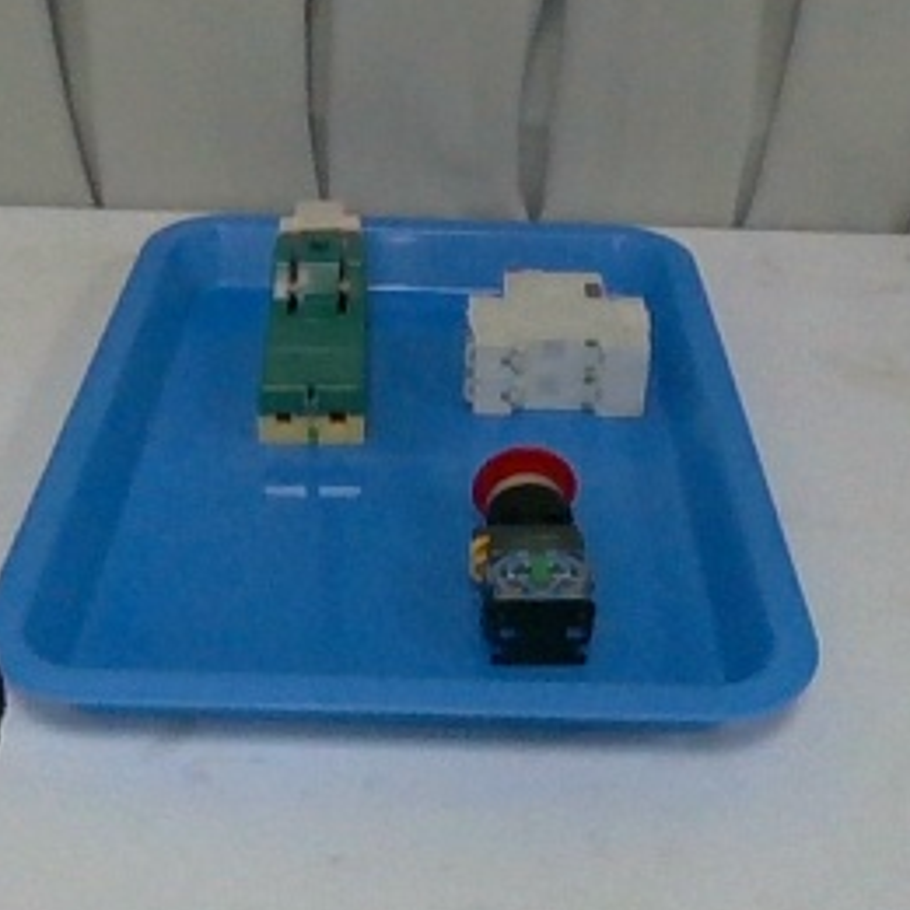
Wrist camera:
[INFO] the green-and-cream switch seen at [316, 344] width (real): 4.1 cm.
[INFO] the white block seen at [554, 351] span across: 7.5 cm.
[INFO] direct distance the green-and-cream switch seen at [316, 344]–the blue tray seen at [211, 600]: 13.0 cm.
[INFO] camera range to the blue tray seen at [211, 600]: 49.3 cm.
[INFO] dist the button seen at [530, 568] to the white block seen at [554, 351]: 14.1 cm.
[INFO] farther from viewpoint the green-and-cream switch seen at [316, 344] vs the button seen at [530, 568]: The green-and-cream switch.
